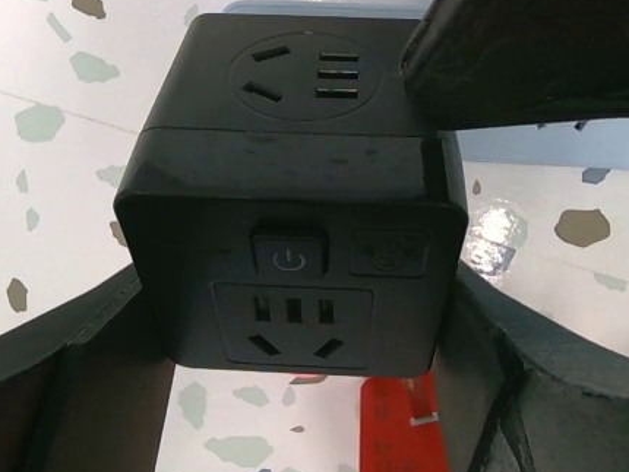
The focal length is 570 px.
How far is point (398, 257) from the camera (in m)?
0.098
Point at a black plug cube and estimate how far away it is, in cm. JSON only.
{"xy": [296, 212], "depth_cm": 9.2}
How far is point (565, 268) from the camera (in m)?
0.204
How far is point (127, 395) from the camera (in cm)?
10.1
